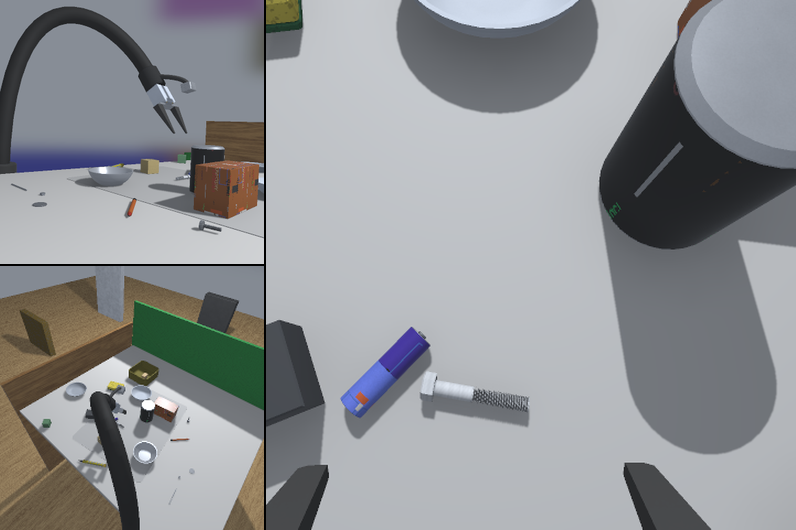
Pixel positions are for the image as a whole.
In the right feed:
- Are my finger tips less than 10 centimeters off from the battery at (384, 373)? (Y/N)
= N
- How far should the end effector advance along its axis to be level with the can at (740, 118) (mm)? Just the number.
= 77
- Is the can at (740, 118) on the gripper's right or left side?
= right
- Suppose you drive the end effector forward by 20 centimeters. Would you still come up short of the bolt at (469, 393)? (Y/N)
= N
